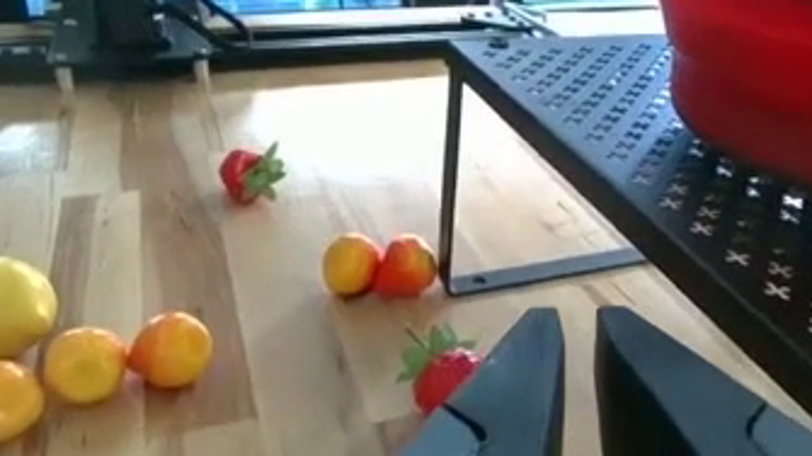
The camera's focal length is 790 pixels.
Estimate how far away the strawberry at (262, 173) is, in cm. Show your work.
Real span: about 3.9 cm
Edges: (222, 181), (284, 170)
Apparent span = sqrt((284 - 222)^2 + (181 - 170)^2) = 63 px
Distance from the camera = focal length * real span / apparent span = 790 * 3.9 / 63 = 48.9 cm
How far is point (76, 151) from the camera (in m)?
0.544
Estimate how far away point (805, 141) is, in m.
0.222
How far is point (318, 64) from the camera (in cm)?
74.6
